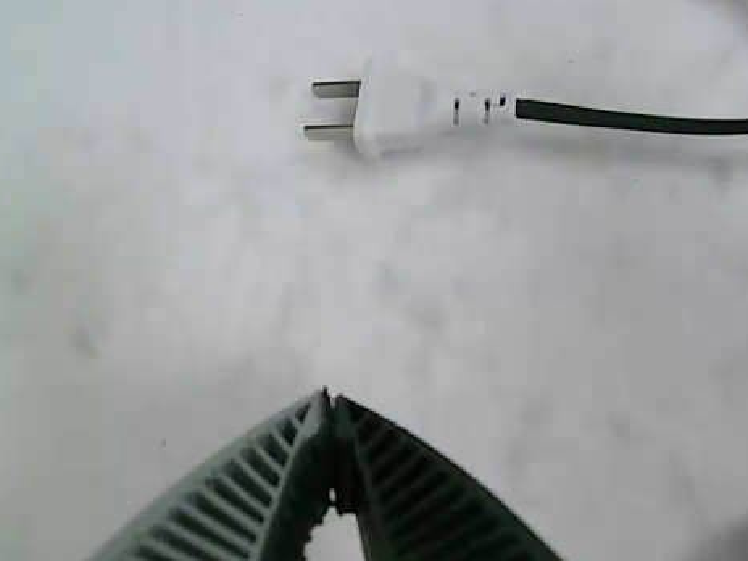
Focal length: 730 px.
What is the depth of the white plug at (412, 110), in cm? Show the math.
Physical span ≈ 1.7 cm
Opposite edges: (405, 149), (419, 75)
Apparent span = √((419 − 405)² + (149 − 75)²) = 75 px
Distance = focal length × physical span / apparent span = 730 × 1.7 / 75 = 16.5 cm
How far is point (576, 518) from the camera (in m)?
0.140
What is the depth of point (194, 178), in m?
0.172
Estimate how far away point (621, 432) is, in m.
0.143
